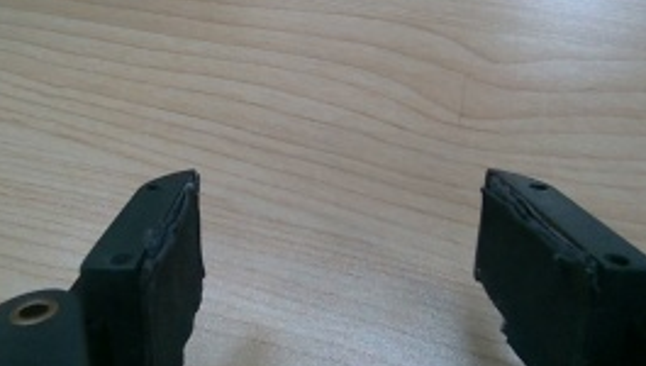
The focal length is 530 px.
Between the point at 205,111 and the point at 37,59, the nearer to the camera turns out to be the point at 205,111.
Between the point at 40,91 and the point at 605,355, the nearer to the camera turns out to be the point at 605,355.
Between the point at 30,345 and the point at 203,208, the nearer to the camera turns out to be the point at 30,345.
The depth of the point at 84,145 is 16.2 centimeters.
